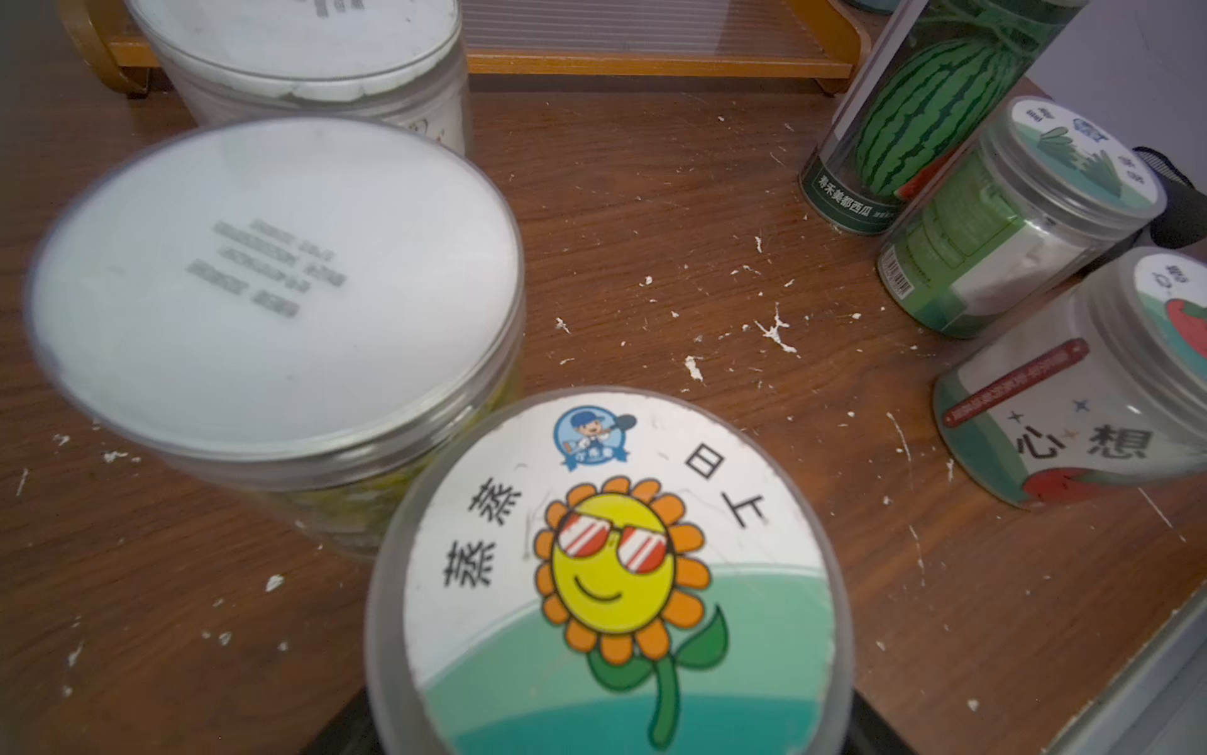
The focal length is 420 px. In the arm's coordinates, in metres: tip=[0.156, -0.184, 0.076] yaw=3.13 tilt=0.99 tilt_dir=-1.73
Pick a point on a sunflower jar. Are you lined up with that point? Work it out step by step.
Sunflower jar: at (615, 575)
Where the gripper would land, going straight down: (604, 648)
Offset right in the image ≈ -0.006 m, after correcting for the viewing angle (in raw pixels, the point is right of the landing spot)
Offset up in the image ≈ 0.009 m
Image right, in the arm's axes = (cos(yaw), sin(yaw)) = (cos(3.13), sin(3.13)) = (-1.000, 0.012)
Image up, in the arm's axes = (-sin(yaw), cos(yaw)) = (-0.012, -1.000)
Move = offset right × image right + offset up × image up = -0.006 × (-1.000, 0.012) + 0.009 × (-0.012, -1.000) = (0.006, -0.009) m
Target = tip + move = (0.156, -0.184) + (0.006, -0.009) = (0.162, -0.193) m
Distance to move = √(0.006² + (-0.009)²) = 0.011 m
Lined up (within 0.02 m)? 0.011 < 0.02, so yes
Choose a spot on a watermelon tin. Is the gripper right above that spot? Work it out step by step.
Watermelon tin: at (927, 111)
Where the gripper would land, going straight down: (604, 648)
Offset right in the image ≈ 0.173 m
Offset up in the image ≈ 0.237 m
Image right, in the arm's axes = (cos(yaw), sin(yaw)) = (cos(3.13), sin(3.13)) = (-1.000, 0.012)
Image up, in the arm's axes = (-sin(yaw), cos(yaw)) = (-0.012, -1.000)
Move = offset right × image right + offset up × image up = 0.173 × (-1.000, 0.012) + 0.237 × (-0.012, -1.000) = (-0.176, -0.235) m
Target = tip + move = (0.156, -0.184) + (-0.176, -0.235) = (-0.020, -0.419) m
Distance to move = √((-0.176)² + (-0.235)²) = 0.294 m
Lined up (within 0.02 m)? 0.294 ≥ 0.02, so no
